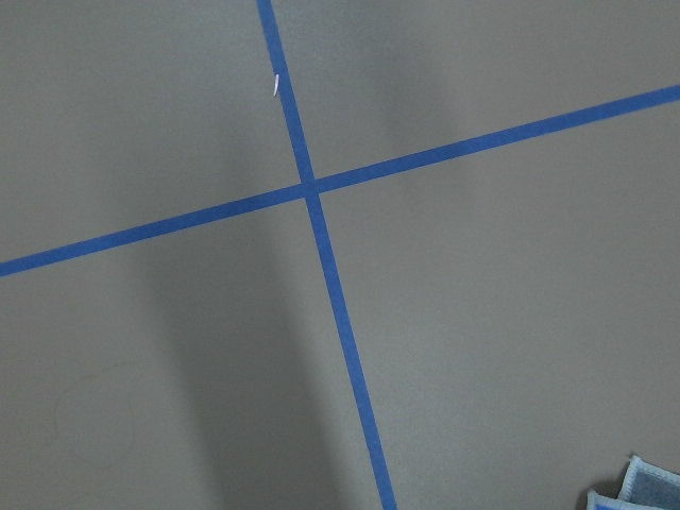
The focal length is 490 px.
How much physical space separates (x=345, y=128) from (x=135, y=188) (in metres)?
0.157

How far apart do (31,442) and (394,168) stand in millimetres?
337

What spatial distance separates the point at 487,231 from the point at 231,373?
0.682 feet

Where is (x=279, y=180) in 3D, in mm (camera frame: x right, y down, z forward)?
(-43, -52, 346)

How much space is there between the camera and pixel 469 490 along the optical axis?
348 millimetres

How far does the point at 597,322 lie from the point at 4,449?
44.3cm

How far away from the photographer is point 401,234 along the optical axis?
34.3cm

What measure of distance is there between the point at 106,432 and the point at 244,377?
0.371 ft

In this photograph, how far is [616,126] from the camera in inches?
13.00

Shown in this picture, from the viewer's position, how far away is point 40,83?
0.353m

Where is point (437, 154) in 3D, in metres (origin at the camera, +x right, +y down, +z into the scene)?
(0.066, -0.068, 0.338)

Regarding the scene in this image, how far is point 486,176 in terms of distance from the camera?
337 millimetres

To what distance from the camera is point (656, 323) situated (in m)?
0.335

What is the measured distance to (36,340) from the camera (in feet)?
1.191

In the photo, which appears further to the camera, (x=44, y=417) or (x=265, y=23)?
(x=44, y=417)

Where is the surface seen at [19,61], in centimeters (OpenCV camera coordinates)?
(-23.3, -13.9, 35.3)

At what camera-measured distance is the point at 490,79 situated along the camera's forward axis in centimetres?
33.4

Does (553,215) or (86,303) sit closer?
(553,215)

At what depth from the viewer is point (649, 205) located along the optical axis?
33.1 cm

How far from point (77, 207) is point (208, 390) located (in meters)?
0.163

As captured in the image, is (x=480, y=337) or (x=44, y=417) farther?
(x=44, y=417)
